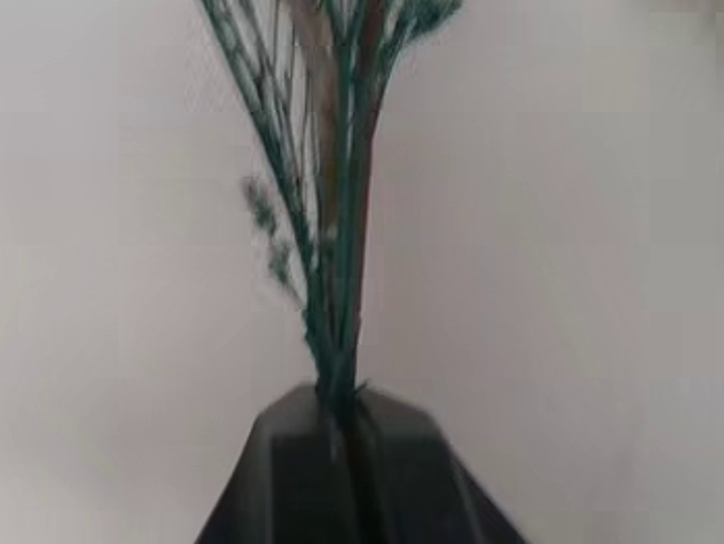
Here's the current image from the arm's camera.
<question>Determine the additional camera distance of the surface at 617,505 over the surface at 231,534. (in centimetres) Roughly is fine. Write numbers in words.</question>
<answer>Nine centimetres.</answer>
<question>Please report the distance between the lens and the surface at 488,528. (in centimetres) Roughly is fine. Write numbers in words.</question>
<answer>Seven centimetres.</answer>
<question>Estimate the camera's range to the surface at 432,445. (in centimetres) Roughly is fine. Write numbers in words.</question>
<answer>Eight centimetres.</answer>
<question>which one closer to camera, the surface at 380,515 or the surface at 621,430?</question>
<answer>The surface at 380,515.</answer>
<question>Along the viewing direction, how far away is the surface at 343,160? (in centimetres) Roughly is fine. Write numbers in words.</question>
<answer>Ten centimetres.</answer>
